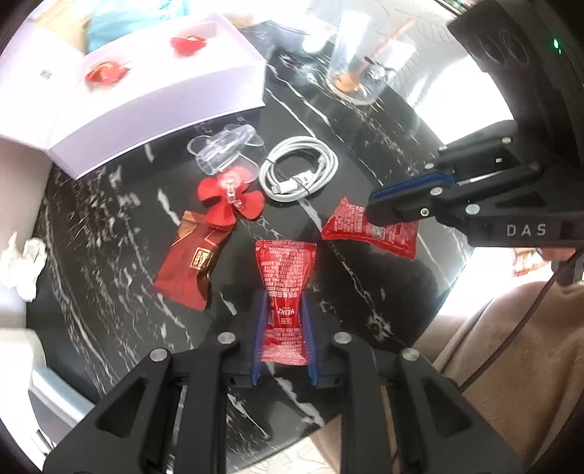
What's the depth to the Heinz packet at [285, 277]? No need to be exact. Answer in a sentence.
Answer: The z-distance from the camera to the Heinz packet at [285, 277] is 12 centimetres.
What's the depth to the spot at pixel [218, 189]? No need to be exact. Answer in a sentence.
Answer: The z-distance from the camera to the spot at pixel [218, 189] is 18 centimetres.
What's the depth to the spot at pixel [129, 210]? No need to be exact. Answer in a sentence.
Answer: The z-distance from the camera to the spot at pixel [129, 210] is 17 centimetres.
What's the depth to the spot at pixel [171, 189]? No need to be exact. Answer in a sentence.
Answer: The z-distance from the camera to the spot at pixel [171, 189] is 18 centimetres.
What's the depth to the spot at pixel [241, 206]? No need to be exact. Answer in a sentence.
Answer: The z-distance from the camera to the spot at pixel [241, 206] is 18 centimetres.
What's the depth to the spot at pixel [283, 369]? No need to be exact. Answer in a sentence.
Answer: The z-distance from the camera to the spot at pixel [283, 369] is 16 centimetres.
